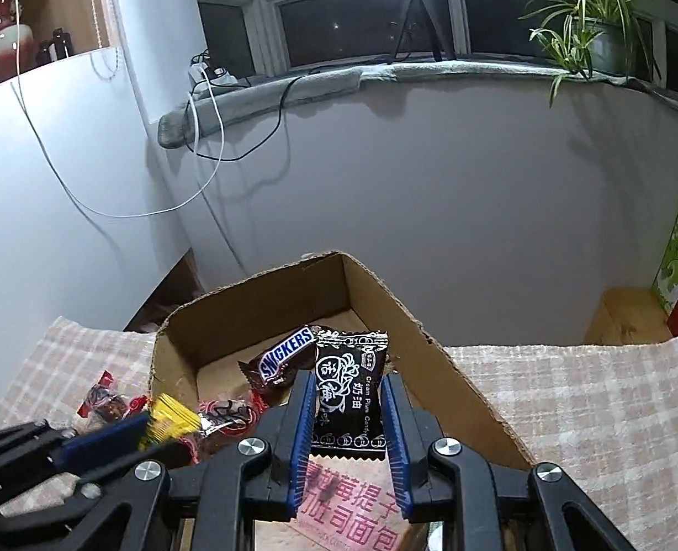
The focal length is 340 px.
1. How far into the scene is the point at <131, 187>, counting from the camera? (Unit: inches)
about 22.9 inches
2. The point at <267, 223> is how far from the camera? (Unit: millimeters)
about 688 millimeters
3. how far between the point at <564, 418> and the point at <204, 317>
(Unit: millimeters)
about 288 millimeters
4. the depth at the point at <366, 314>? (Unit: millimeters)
about 276 millimeters
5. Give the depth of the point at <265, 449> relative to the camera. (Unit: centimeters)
about 7.4 centimeters
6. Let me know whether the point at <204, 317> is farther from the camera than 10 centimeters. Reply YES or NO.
YES
